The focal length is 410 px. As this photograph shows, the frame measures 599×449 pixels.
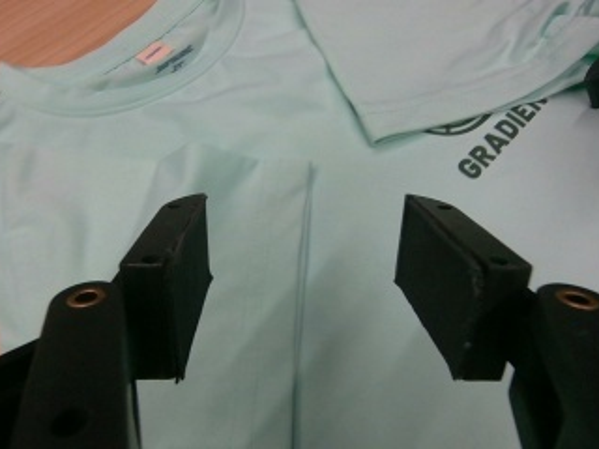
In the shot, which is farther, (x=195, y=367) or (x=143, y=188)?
(x=143, y=188)

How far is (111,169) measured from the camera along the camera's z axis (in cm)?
16.9

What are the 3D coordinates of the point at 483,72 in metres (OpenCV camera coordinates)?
(0.086, -0.072, 0.196)

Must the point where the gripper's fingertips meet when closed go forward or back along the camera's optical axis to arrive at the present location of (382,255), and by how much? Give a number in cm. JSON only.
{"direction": "forward", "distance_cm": 3.9}

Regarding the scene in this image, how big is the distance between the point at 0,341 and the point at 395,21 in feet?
0.749

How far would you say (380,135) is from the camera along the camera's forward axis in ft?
0.569

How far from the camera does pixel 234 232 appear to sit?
0.154m

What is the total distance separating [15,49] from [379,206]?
0.208 m

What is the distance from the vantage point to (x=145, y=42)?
210mm

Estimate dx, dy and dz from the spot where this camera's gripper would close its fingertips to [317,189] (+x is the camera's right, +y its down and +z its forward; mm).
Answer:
(5, -16, 52)

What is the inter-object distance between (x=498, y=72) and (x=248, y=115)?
0.119m

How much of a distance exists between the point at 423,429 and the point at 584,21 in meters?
0.205

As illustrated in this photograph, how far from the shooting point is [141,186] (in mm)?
164

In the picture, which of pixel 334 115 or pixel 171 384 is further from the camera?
pixel 334 115

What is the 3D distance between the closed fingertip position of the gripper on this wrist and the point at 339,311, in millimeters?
42

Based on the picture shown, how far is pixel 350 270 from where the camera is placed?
14.8 centimetres

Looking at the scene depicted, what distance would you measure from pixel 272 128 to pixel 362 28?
81 mm

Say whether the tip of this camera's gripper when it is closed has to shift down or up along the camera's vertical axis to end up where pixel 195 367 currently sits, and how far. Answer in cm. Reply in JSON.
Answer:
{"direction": "down", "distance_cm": 4.5}

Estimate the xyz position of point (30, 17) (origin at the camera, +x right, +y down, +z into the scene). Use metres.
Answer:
(-0.153, -0.118, 0.220)

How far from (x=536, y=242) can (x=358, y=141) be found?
0.255 feet

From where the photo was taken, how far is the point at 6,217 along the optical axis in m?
0.156

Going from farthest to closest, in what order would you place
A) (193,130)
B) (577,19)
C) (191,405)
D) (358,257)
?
1. (577,19)
2. (193,130)
3. (358,257)
4. (191,405)

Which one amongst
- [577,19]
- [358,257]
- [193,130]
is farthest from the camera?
[577,19]

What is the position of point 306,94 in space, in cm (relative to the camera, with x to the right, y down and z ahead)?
(0.3, -6.0, 18.9)

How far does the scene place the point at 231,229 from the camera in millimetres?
155

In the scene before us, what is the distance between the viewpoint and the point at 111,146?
174 mm

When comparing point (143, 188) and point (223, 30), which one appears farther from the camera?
point (223, 30)
